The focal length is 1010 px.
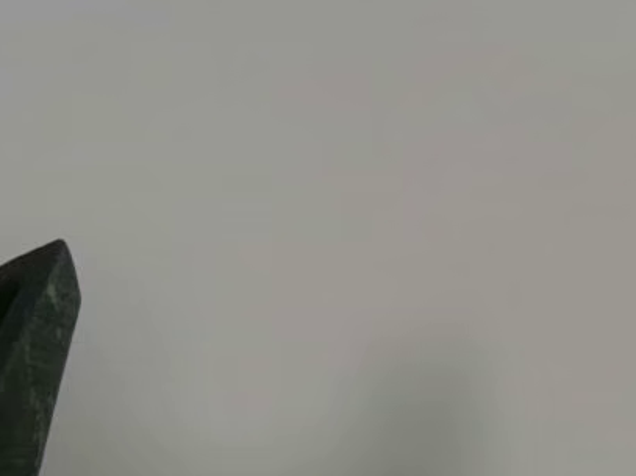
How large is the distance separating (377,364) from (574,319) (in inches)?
1.96

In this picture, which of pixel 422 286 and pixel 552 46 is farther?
pixel 552 46

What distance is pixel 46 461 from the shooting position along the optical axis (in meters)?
0.254

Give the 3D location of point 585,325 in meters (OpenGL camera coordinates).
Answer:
(0.066, -0.022, -0.243)

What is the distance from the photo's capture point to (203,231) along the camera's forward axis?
275mm

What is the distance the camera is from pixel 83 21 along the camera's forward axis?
0.314m

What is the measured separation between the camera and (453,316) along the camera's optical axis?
0.822 ft

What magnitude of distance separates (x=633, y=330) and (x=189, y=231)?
0.390 feet

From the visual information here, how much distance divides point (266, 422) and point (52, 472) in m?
0.056

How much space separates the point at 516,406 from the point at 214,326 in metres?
0.080

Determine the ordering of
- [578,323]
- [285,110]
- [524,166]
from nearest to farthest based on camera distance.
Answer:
1. [578,323]
2. [524,166]
3. [285,110]

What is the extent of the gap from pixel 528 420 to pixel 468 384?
17mm

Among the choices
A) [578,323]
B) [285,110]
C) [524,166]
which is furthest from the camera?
[285,110]

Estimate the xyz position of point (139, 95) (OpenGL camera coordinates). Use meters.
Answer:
(-0.051, 0.040, -0.298)

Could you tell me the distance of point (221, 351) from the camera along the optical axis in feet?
0.846

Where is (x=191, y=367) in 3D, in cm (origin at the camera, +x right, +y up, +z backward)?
(-3.2, -3.3, -25.8)

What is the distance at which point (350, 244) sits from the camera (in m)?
0.265

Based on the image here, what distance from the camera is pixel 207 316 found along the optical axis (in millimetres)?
263

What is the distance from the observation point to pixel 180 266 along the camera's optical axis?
0.889 ft

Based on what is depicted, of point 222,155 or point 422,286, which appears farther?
point 222,155

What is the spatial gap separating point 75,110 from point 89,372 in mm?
82

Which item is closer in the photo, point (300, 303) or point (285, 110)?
point (300, 303)

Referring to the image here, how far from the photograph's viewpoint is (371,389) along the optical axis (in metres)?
0.246
